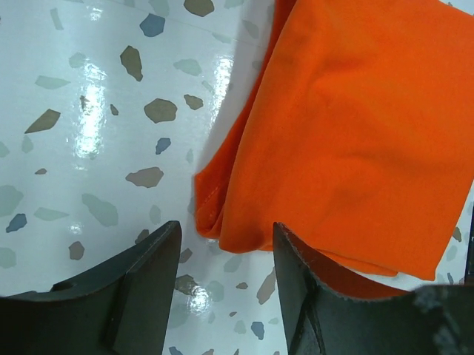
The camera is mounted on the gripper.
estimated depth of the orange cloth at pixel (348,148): 18.5 cm
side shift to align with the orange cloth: 7.7 cm right
